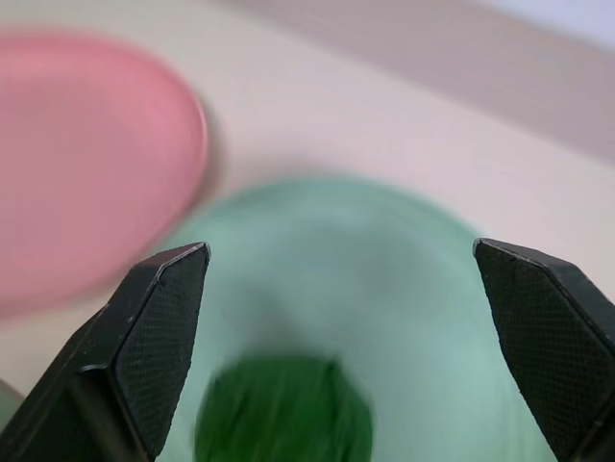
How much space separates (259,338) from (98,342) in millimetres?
114

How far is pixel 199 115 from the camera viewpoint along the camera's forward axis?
22.1cm

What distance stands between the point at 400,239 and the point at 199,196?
11.5 cm

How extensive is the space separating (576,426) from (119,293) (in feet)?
0.27

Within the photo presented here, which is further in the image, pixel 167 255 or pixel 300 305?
pixel 300 305

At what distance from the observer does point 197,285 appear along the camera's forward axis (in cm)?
9.2

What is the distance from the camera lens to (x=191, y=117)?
0.22 meters

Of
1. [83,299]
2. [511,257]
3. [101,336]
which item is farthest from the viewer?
[83,299]

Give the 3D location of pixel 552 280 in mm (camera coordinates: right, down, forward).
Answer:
(47, 9, 70)

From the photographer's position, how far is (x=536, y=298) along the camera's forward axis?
0.244 feet

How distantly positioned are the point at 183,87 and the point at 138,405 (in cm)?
21.3

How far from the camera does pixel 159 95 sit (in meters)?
0.24

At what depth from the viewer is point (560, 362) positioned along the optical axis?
6.8 cm

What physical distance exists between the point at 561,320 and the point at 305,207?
0.511 feet

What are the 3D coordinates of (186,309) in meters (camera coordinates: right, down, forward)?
(-0.026, 0.018, 0.085)

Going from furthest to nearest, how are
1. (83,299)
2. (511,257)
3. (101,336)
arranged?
(83,299)
(511,257)
(101,336)

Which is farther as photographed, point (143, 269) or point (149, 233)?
point (149, 233)

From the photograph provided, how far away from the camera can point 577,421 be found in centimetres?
6.4

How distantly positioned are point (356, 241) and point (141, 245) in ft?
0.36

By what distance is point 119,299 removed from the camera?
6.7 centimetres

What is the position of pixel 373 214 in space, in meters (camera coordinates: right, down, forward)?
(0.040, -0.009, 0.217)

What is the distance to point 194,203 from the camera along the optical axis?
0.21 meters

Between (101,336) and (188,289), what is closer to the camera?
(101,336)
